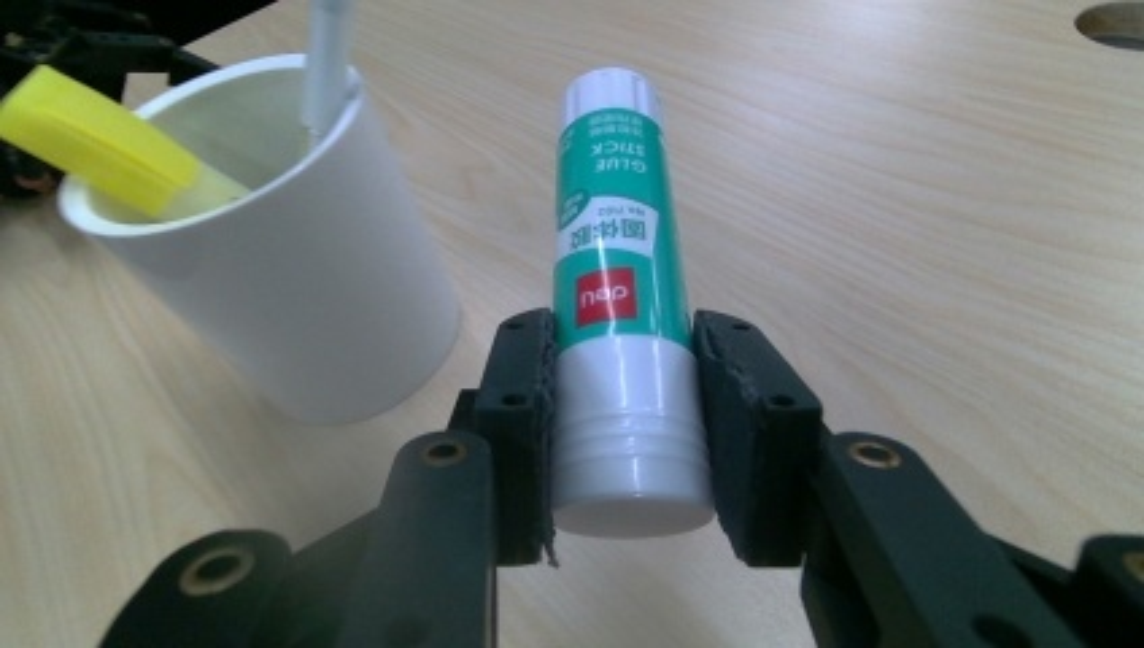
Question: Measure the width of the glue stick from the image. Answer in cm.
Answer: 2.3

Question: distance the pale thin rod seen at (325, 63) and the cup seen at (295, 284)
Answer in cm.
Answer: 5.9

